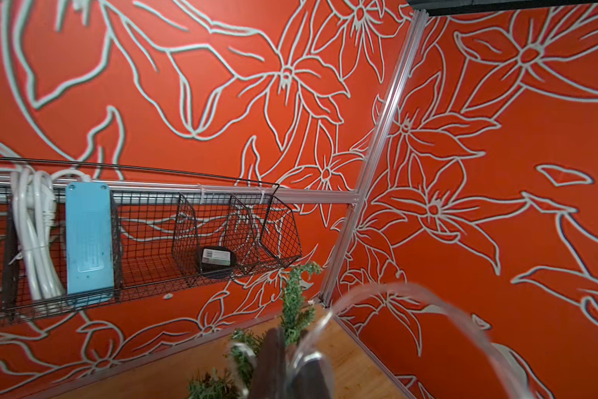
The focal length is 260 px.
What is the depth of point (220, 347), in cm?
67.2
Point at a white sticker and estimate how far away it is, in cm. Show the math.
Position in the image: (214, 256)
Edges: (202, 255), (230, 259)
Size in pixels = sqrt((230 - 202)^2 + (259 - 255)^2) = 28 px
Actual size: about 5.5 cm
Depth = focal length * actual size / size in pixels = 260 * 5.5 / 28 = 51.1 cm
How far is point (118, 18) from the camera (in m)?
0.37
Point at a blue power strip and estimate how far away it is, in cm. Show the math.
Position in the image: (90, 271)
Edges: (88, 182), (90, 290)
Size in pixels = sqrt((90 - 88)^2 + (290 - 182)^2) = 108 px
Actual size: about 14.2 cm
Depth = focal length * actual size / size in pixels = 260 * 14.2 / 108 = 34.2 cm
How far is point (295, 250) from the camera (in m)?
0.81
